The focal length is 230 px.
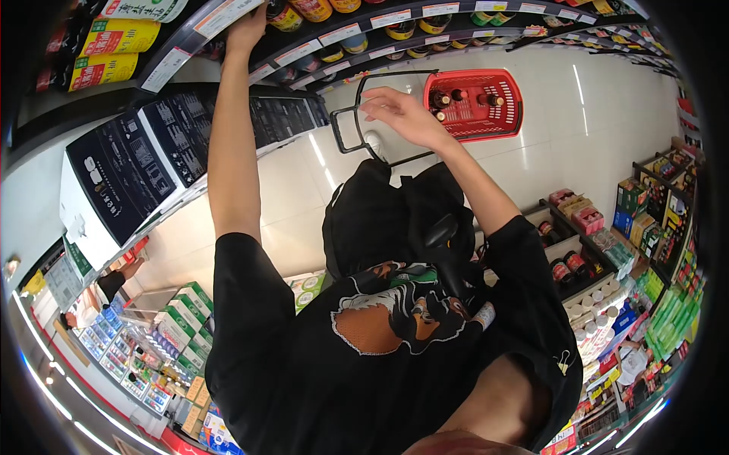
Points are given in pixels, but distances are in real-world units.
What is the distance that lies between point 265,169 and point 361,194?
1099 millimetres

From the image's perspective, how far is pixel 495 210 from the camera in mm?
311

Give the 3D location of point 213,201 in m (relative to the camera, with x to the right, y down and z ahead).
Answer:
(-0.192, -0.026, 0.271)

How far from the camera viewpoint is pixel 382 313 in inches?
9.67

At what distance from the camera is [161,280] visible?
6.374ft

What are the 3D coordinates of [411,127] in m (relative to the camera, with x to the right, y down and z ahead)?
(0.079, -0.135, 0.310)

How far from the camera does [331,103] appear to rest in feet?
3.78

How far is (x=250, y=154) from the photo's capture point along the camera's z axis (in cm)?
29.6

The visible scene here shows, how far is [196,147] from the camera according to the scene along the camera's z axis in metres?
0.32

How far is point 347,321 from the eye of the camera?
220 millimetres

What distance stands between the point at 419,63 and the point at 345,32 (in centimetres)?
75.2

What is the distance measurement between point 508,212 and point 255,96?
698 mm

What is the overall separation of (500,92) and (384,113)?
3.027 ft

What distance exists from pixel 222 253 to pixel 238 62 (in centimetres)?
26.1

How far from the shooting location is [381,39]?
59.7 cm

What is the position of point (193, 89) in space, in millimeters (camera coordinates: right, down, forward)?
(-319, -258, 317)

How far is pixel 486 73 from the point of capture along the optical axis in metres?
0.73
